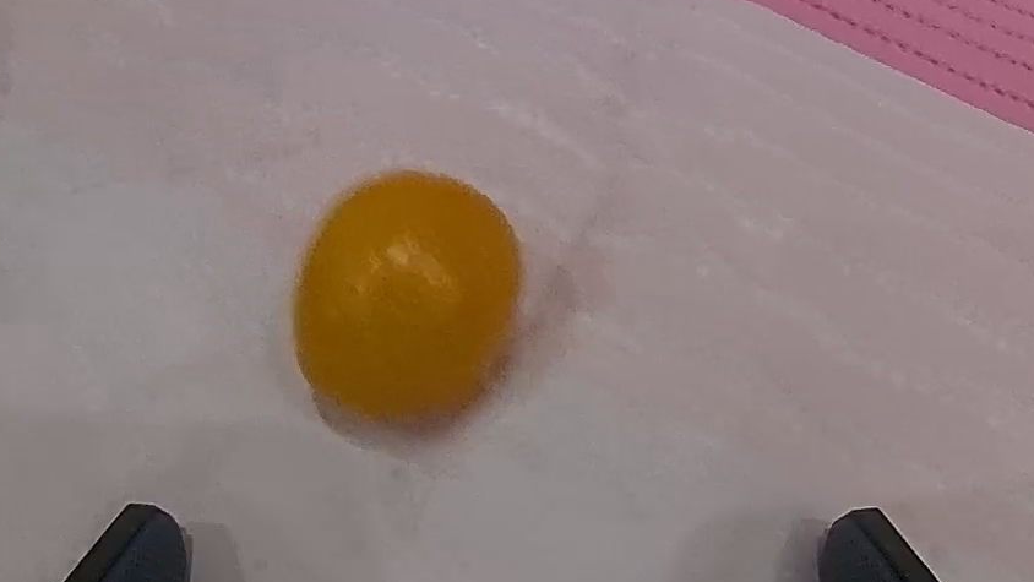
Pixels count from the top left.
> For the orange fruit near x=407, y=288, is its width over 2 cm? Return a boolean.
True
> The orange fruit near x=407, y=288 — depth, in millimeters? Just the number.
105
